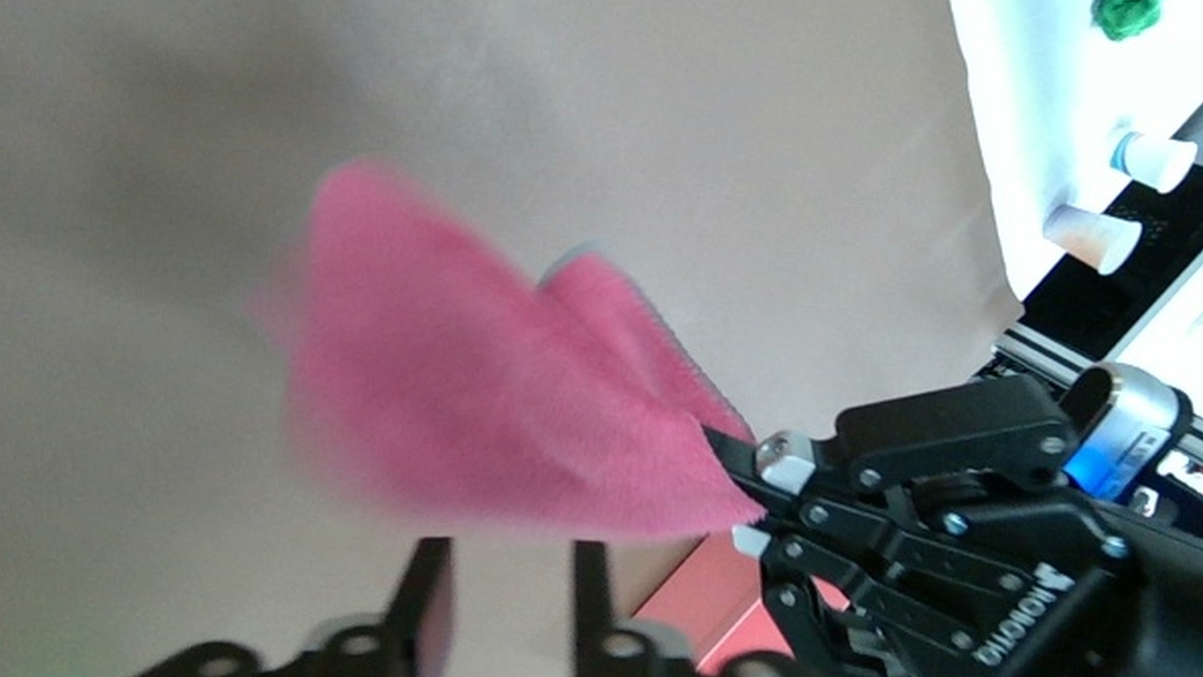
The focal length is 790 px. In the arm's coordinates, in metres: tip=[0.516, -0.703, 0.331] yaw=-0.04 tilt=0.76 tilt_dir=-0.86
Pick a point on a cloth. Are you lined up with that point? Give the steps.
Cloth: at (463, 392)
Where the gripper would land if lowered vertically: (182, 133)
Gap right in the image ≈ 0.029 m
Gap up in the image ≈ -0.011 m
Image right, in the arm's axes = (cos(yaw), sin(yaw)) = (cos(-0.04), sin(-0.04)) = (0.999, -0.040)
Image up, in the arm's axes = (-sin(yaw), cos(yaw)) = (0.040, 0.999)
Move = gap right × image right + gap up × image up = 0.029 × (0.999, -0.040) + (-0.011) × (0.040, 0.999) = (0.029, -0.012) m
Goal = tip + move = (0.516, -0.703) + (0.029, -0.012) = (0.545, -0.715) m
Distance to move = √(0.029² + (-0.012)²) = 0.031 m
Lined up (within 0.02 m)? 0.031 ≥ 0.02, so no
